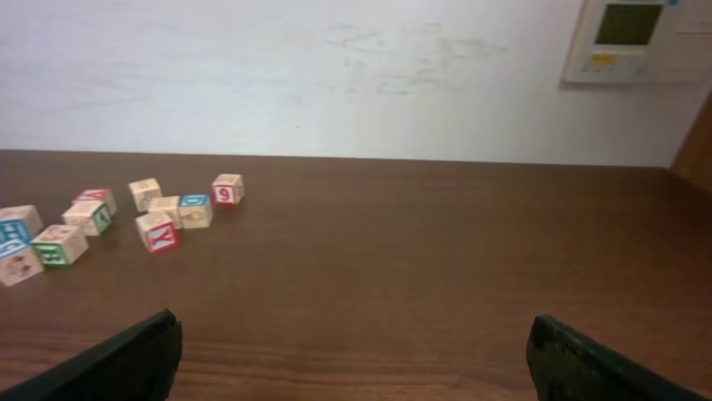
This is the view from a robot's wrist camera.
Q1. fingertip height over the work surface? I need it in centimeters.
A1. 17.2

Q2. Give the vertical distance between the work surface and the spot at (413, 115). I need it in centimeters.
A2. 7.9

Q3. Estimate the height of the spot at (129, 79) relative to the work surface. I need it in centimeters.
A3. 12.4

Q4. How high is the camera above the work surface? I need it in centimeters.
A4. 24.9

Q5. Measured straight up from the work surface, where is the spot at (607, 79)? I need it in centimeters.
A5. 14.9

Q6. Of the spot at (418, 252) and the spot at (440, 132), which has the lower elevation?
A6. spot at (418, 252)

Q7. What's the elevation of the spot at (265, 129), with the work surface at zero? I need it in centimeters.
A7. 4.7

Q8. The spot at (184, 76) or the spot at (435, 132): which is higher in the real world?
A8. spot at (184, 76)

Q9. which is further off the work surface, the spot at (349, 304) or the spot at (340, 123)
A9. spot at (340, 123)

